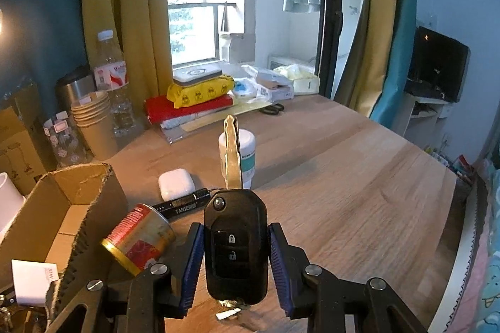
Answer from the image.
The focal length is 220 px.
The box at (x=95, y=208) would fall on which page of a book spread, left or right, if the image is printed as-is?
left

Which way should the wrist camera pan, right or left, to push the box at (x=95, y=208) out of the image soonest?
right

